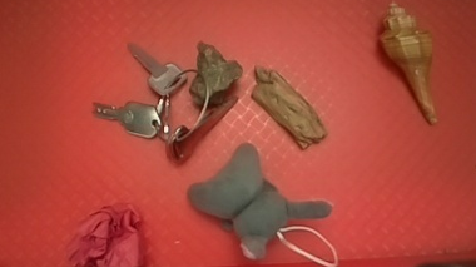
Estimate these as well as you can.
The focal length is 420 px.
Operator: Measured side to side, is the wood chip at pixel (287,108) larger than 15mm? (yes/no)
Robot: yes
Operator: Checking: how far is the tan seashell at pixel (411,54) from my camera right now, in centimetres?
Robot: 27.1
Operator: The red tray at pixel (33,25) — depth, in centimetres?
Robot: 28.7
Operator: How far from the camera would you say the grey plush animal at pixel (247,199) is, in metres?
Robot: 0.257
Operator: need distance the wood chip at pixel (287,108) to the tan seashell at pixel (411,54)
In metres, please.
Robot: 0.090
